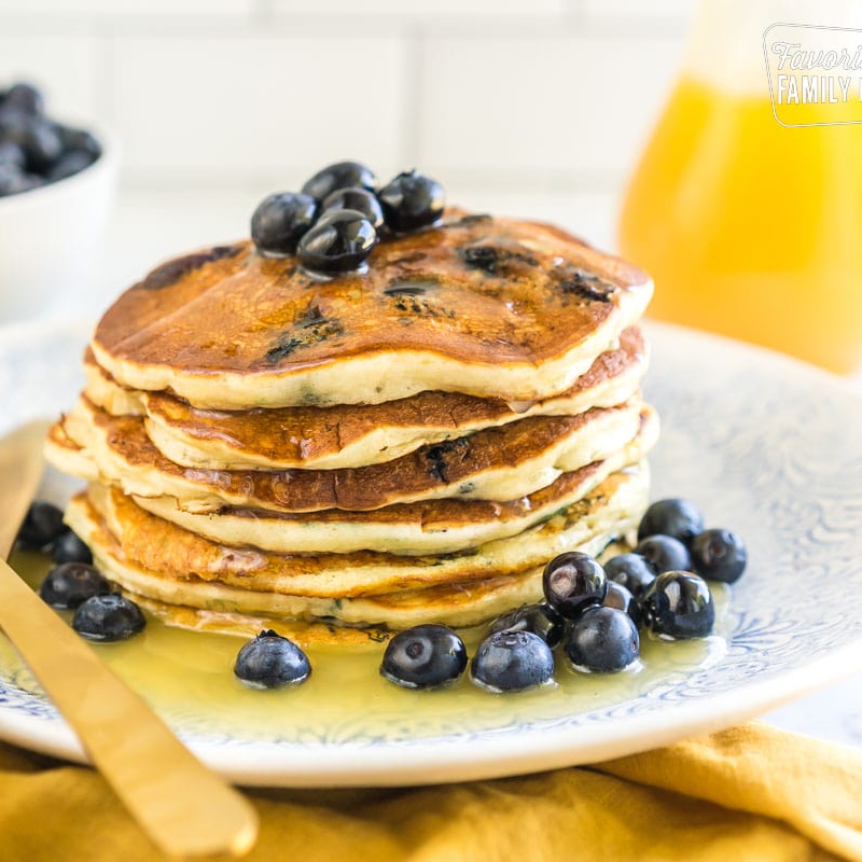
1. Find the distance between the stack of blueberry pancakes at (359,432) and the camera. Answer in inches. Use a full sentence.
The distance from the camera to the stack of blueberry pancakes at (359,432) is 14.4 inches.
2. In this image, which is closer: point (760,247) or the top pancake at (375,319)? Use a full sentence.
Looking at point (760,247) and the top pancake at (375,319), the camera sits closer to the top pancake at (375,319).
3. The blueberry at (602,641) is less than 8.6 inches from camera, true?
No
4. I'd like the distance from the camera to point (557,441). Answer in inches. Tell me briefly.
Point (557,441) sits 15.0 inches from the camera.
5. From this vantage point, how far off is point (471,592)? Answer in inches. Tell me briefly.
Along the camera's viewing axis, point (471,592) is 15.2 inches out.
